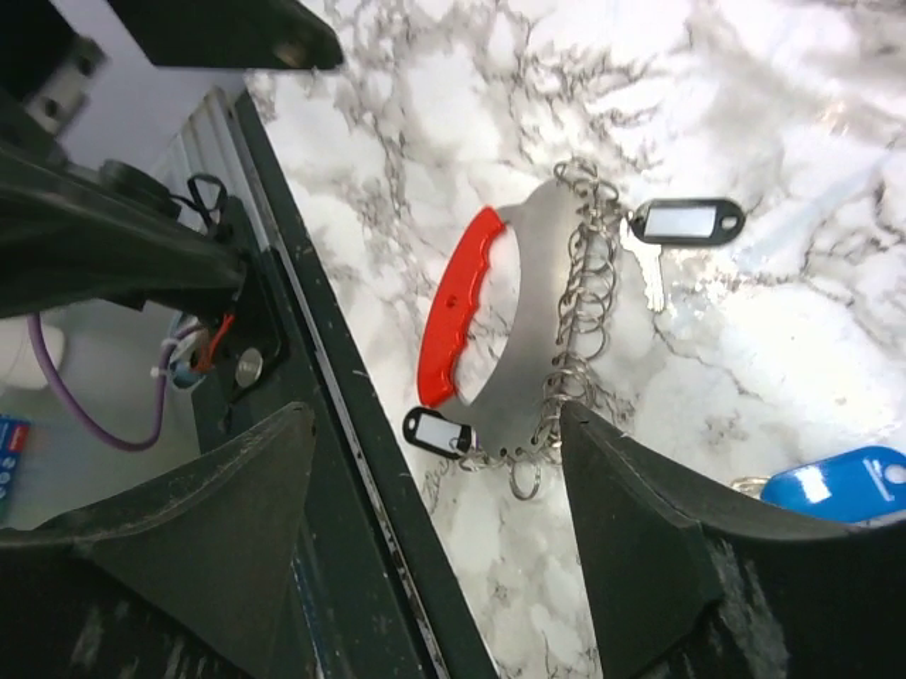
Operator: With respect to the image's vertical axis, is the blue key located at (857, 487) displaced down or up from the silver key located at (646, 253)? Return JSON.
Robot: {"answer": "down"}
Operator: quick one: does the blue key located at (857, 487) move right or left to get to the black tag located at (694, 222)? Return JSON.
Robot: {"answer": "left"}
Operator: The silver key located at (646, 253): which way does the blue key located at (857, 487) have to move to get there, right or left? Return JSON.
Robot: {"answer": "left"}
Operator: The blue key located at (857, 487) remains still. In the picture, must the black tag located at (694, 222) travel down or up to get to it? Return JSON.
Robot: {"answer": "down"}
